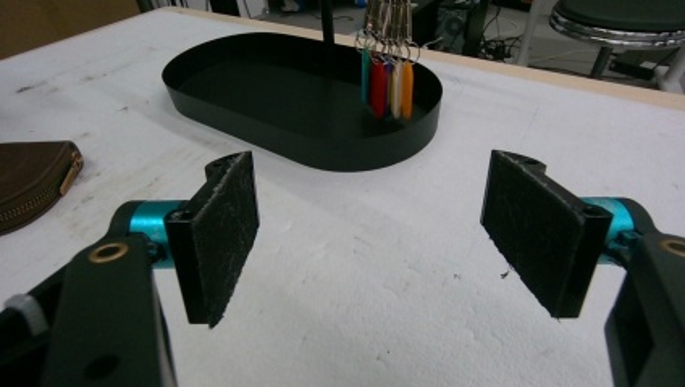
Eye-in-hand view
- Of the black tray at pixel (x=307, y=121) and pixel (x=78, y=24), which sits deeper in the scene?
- Pixel (x=78, y=24).
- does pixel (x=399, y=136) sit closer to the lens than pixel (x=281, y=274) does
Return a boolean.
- False
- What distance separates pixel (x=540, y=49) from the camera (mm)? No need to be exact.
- Estimated at 1824 mm.
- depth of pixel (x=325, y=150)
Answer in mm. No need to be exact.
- Roughly 256 mm from the viewpoint.
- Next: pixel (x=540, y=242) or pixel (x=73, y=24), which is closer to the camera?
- Going with pixel (x=540, y=242).
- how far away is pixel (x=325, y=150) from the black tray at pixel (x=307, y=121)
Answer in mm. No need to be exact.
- It's about 77 mm.
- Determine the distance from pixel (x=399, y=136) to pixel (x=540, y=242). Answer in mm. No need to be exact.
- roughly 176 mm
